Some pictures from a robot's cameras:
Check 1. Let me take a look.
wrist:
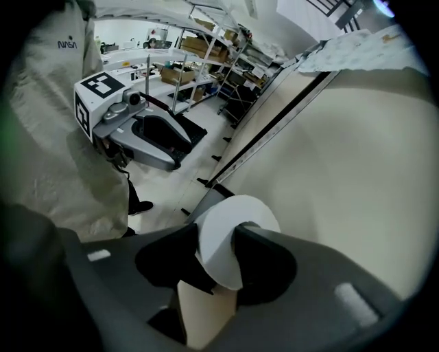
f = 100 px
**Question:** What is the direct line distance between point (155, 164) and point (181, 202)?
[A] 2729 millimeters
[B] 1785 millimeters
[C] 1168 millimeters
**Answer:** C

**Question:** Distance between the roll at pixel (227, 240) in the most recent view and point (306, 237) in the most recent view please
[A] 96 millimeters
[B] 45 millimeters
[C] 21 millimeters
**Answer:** A

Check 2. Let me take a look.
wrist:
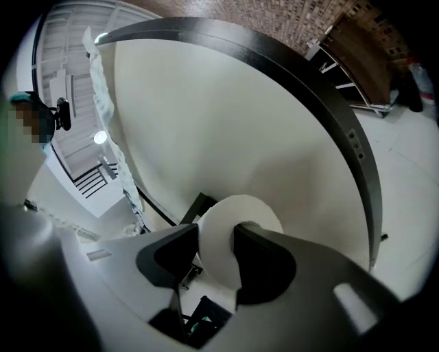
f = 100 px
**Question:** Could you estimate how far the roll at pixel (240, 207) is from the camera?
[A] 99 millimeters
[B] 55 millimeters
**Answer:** A

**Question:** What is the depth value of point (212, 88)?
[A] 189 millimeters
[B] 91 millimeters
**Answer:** B

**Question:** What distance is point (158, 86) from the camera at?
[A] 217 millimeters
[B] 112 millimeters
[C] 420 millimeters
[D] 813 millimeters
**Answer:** B

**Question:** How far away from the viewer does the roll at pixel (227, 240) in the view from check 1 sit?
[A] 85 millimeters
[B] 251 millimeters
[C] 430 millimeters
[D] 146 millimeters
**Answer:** A

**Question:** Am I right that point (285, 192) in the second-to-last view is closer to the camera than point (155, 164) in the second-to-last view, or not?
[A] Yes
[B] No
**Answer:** B

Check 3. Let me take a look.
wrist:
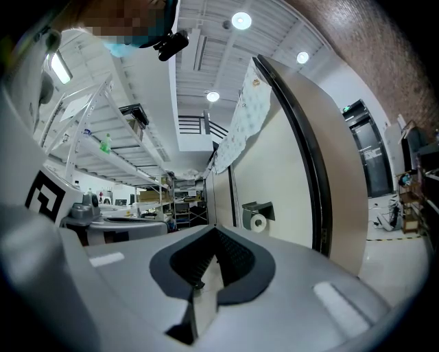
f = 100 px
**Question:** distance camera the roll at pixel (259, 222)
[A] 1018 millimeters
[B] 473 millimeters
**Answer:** B

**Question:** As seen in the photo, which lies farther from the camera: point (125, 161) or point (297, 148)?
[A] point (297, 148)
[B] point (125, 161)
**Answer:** B

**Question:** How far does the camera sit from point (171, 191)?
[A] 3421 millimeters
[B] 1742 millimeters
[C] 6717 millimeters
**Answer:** A

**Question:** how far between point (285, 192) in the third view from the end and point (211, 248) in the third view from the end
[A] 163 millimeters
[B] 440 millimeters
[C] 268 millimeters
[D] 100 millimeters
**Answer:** A

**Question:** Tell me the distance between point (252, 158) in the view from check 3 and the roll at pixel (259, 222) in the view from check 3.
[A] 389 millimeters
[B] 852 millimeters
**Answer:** A

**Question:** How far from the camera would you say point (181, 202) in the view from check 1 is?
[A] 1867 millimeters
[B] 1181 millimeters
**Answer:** B

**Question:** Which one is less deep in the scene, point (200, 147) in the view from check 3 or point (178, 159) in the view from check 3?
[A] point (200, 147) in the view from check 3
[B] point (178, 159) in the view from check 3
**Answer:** A

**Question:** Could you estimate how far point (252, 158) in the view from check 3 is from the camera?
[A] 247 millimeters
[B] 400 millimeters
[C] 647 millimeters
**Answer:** C

